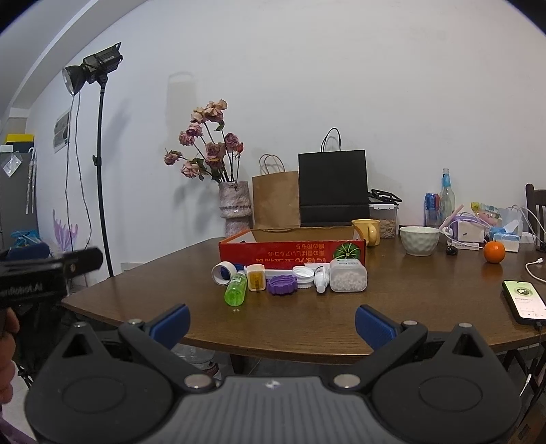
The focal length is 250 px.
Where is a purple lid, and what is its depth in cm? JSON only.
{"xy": [281, 285], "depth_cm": 43.5}
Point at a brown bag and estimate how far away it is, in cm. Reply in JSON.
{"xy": [275, 200], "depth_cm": 100.9}
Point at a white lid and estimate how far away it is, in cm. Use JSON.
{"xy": [303, 275], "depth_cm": 46.1}
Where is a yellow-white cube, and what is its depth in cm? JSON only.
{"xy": [256, 277], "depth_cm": 46.1}
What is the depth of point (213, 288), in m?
0.489
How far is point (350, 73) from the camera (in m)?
0.861
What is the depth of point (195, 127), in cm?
84.7
